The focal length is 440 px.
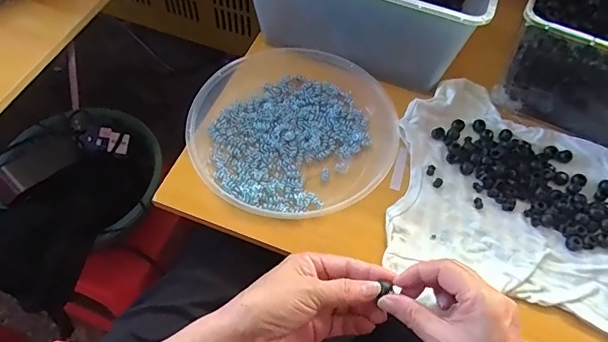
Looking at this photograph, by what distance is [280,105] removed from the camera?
552mm

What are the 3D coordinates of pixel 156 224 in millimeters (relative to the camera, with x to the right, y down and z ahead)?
(-231, 84, 695)

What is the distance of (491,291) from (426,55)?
0.319 meters

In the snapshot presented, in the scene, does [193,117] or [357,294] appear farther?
[193,117]

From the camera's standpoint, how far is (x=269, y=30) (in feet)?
2.027

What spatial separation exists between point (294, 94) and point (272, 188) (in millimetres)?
139

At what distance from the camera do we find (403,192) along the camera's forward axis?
50.3cm

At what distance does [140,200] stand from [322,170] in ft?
0.957

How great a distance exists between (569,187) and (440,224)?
165mm

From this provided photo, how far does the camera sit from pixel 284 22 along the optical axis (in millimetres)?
607

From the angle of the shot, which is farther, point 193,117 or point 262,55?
point 262,55

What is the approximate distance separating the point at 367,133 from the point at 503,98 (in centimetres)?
18.9

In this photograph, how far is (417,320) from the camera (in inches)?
13.05

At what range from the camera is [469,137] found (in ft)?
1.772

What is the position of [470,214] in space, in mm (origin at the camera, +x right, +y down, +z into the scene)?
(184, 48, 490)

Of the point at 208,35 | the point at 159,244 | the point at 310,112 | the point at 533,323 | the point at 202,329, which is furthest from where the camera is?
the point at 208,35

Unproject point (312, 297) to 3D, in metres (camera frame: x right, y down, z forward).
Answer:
(0.007, 0.098, 0.344)

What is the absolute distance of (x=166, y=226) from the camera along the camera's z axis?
70.9 cm

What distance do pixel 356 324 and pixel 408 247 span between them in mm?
127

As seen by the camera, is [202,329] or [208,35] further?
[208,35]

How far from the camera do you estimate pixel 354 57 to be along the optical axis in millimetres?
600

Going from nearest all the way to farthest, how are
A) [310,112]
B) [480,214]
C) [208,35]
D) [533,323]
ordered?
[533,323], [480,214], [310,112], [208,35]

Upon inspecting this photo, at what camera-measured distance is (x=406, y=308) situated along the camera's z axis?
0.339 m
